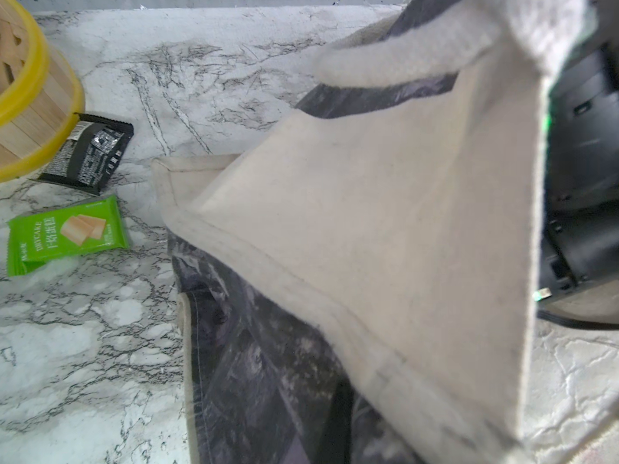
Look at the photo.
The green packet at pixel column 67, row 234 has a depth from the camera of 25.0 cm.
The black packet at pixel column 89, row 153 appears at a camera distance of 26.6 cm.
